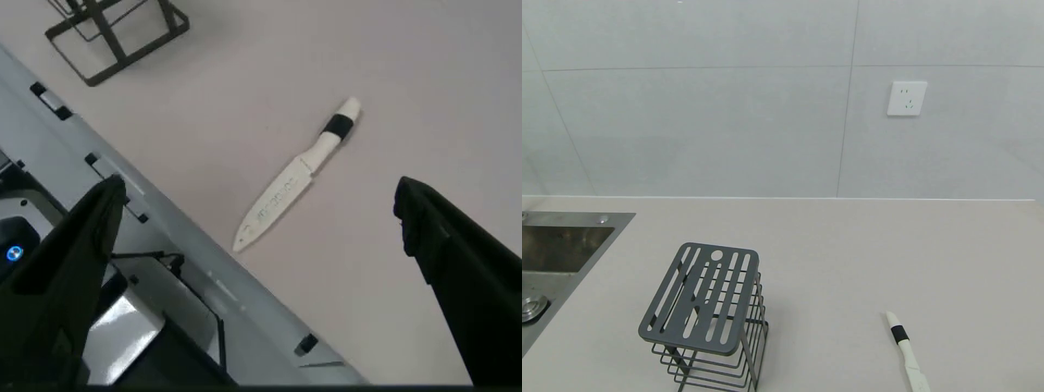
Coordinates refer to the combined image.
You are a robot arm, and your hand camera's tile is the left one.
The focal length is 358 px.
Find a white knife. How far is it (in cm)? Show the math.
Position in the image: (299, 178)
Opposite edges: (232, 247), (360, 106)
Size in the image = √((360 - 232)² + (247 - 106)²) = 190 px
True size ≈ 16.9 cm
Distance = focal length × true size / size in the image = 358 × 16.9 / 190 = 31.8 cm
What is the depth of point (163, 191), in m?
0.328
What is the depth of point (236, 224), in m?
0.304
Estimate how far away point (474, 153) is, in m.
0.296
